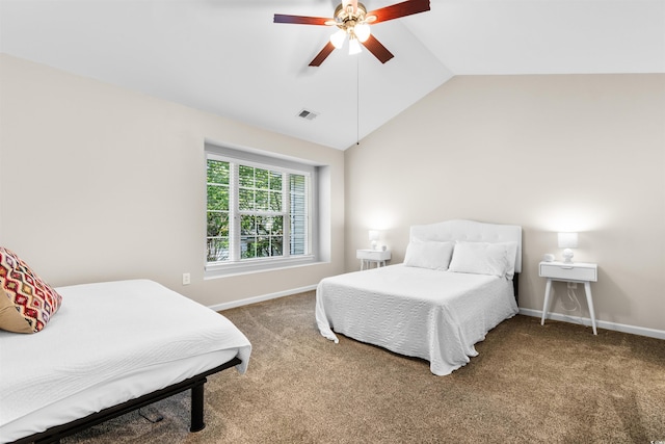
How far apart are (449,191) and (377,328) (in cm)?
240

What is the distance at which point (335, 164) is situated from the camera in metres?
5.32

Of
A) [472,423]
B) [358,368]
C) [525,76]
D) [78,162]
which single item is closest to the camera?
[472,423]

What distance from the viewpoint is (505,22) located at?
8.77 ft

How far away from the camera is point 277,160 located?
476cm

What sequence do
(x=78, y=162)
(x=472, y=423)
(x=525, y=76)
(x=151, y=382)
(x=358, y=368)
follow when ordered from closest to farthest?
1. (x=151, y=382)
2. (x=472, y=423)
3. (x=358, y=368)
4. (x=78, y=162)
5. (x=525, y=76)

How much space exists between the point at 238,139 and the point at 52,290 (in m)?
2.58

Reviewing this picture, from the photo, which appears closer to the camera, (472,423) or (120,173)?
(472,423)

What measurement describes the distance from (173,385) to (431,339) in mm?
1675

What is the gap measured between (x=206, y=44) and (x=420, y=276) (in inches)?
117

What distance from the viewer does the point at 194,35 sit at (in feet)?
8.84

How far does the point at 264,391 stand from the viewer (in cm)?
201

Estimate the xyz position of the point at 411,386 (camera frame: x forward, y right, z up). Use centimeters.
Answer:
(207, 52, -107)

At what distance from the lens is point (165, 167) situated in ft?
10.9

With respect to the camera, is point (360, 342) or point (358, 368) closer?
point (358, 368)

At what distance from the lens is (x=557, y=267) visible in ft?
10.3

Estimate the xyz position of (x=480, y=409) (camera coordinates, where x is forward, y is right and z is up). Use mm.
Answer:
(1812, 841, -1062)

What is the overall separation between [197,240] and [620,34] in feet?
14.0

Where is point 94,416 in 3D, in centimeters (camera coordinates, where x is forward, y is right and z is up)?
(127, -95, -78)

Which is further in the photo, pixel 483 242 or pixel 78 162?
pixel 483 242

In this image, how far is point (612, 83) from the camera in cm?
318

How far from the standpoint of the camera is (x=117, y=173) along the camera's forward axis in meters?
2.99

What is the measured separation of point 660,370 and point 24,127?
16.8ft
